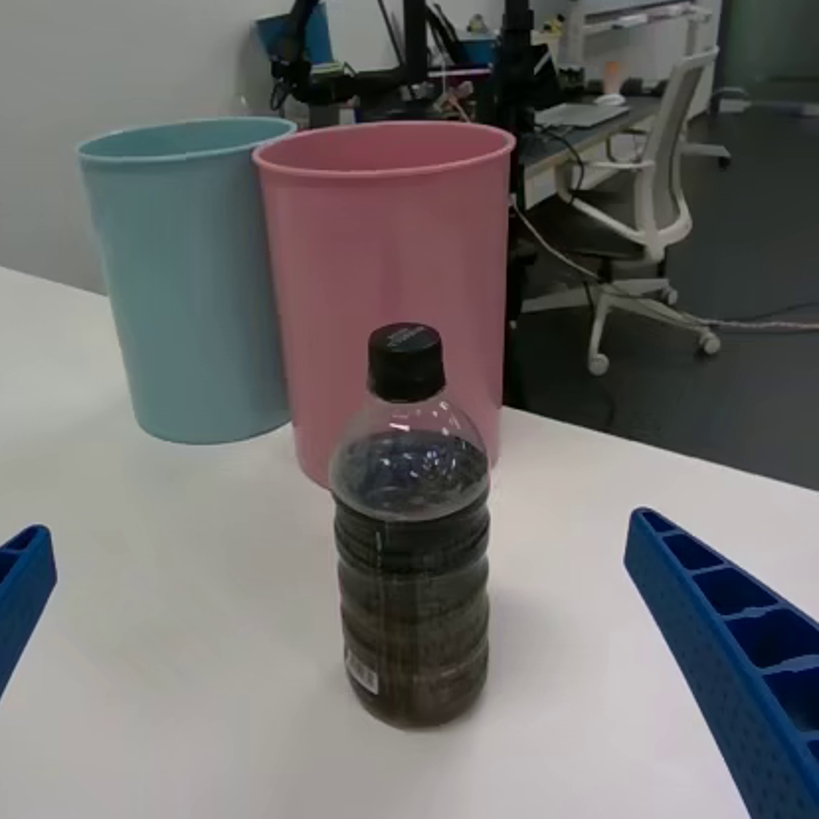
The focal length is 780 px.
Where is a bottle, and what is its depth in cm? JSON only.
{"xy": [410, 552], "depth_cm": 31.2}
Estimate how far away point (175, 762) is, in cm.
34.6
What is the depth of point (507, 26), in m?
0.95
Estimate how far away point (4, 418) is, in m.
0.65
